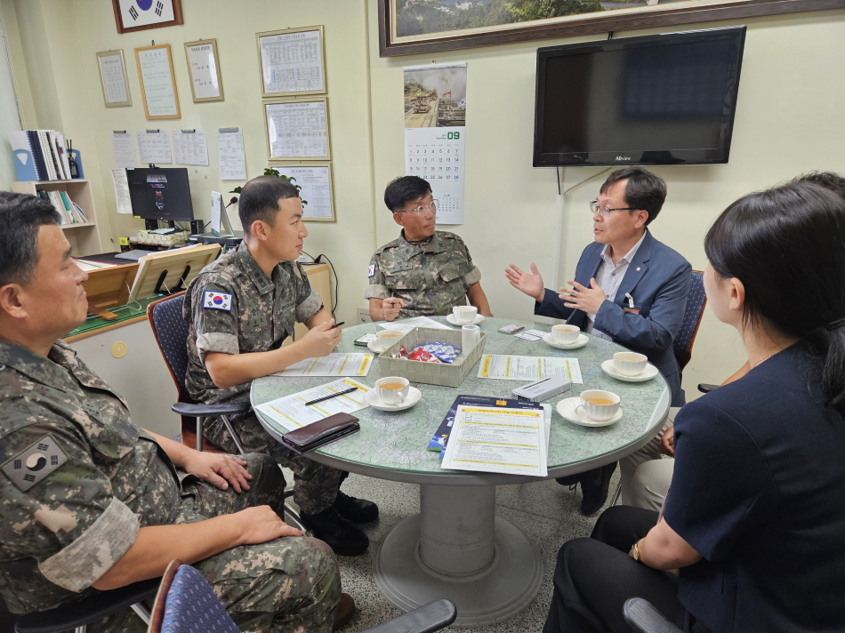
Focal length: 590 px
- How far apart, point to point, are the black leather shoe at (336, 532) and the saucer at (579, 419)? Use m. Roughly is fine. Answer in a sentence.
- The distance separating the black leather shoe at (336, 532) and the saucer at (579, 419) is roughly 0.93 metres.
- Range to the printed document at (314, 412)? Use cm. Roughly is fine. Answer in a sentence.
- The printed document at (314, 412) appears at a camera distance of 144 centimetres.
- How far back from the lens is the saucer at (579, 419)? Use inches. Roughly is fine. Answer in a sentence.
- The saucer at (579, 419) lies at roughly 54 inches from the camera.
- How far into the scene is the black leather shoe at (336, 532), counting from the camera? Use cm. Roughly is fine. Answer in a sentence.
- From where the picture was taken, the black leather shoe at (336, 532) is about 188 centimetres away.
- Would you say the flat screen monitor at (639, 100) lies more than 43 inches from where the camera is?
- yes
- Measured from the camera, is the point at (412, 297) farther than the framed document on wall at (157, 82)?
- no
